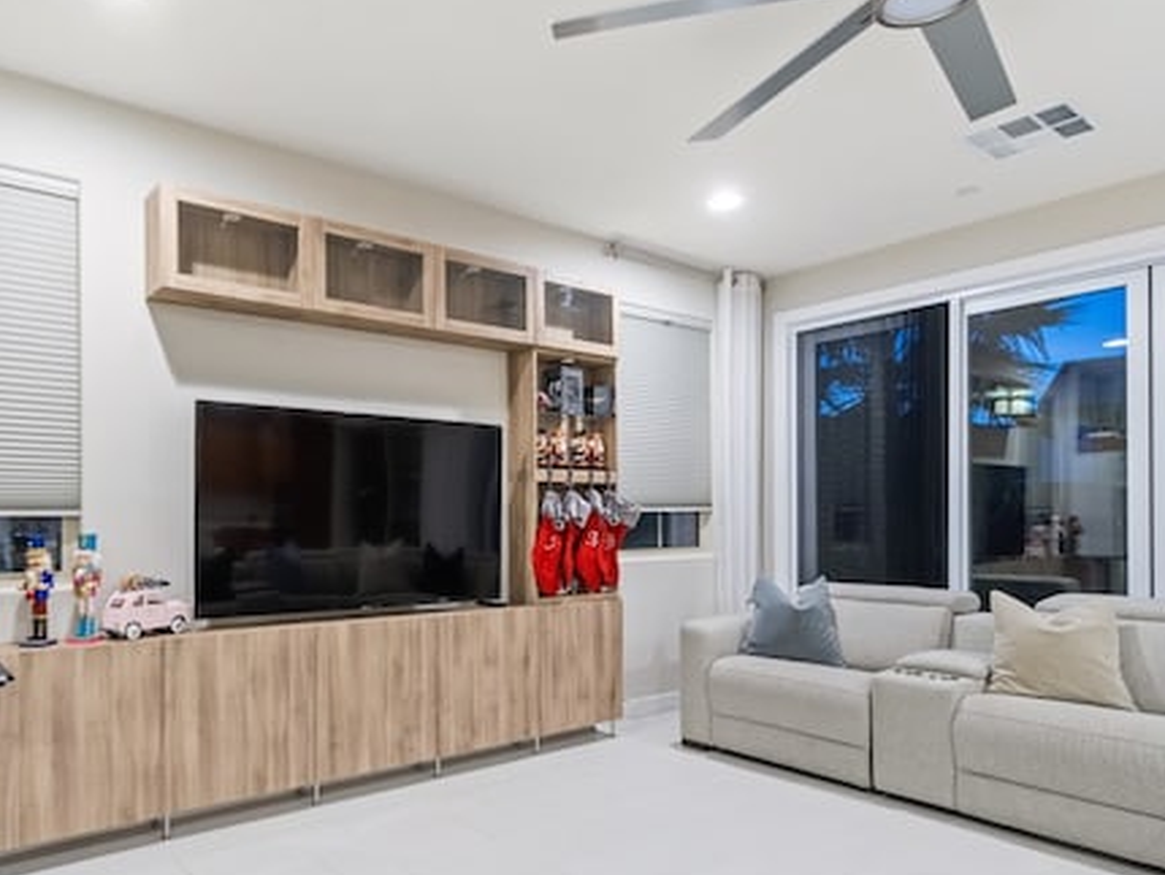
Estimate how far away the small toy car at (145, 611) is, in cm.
322.9
